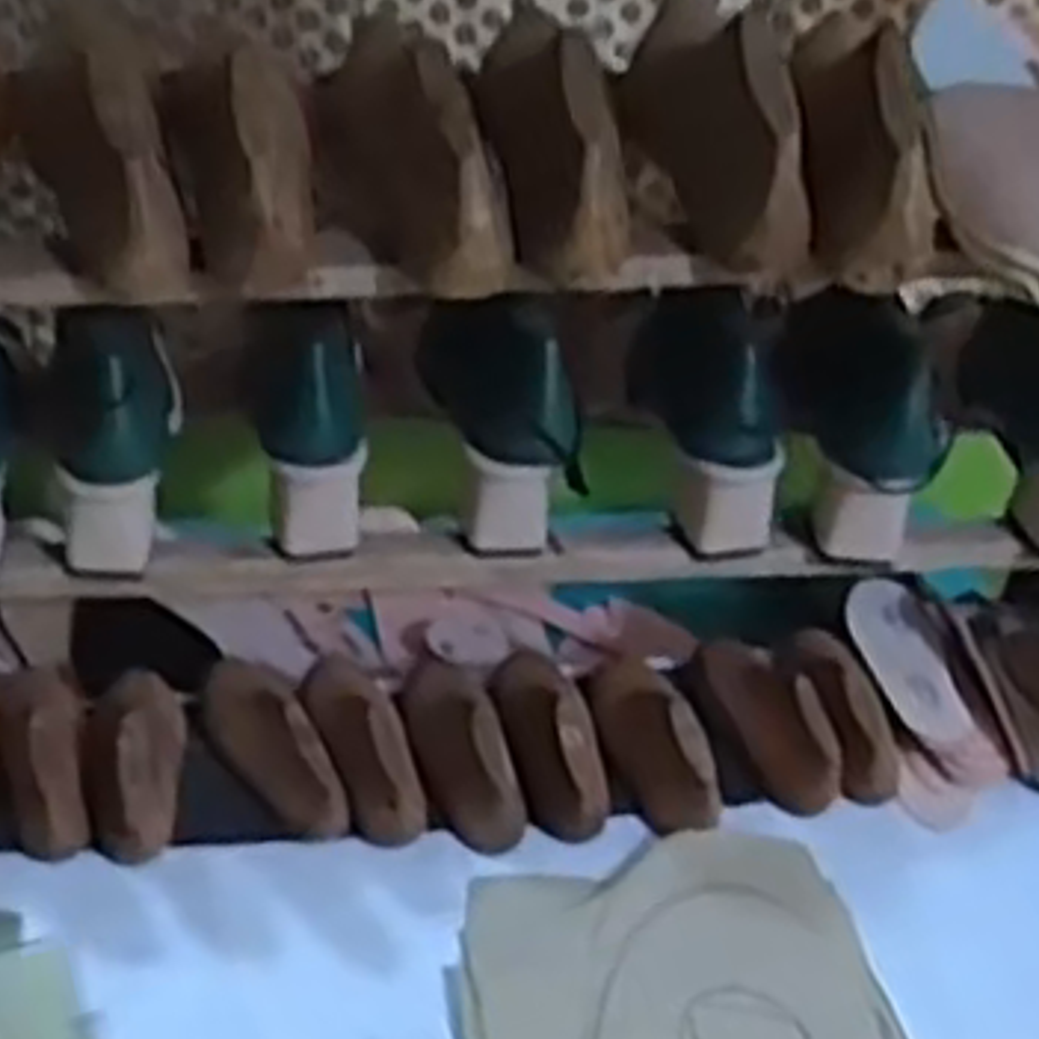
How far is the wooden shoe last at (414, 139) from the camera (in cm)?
84.4
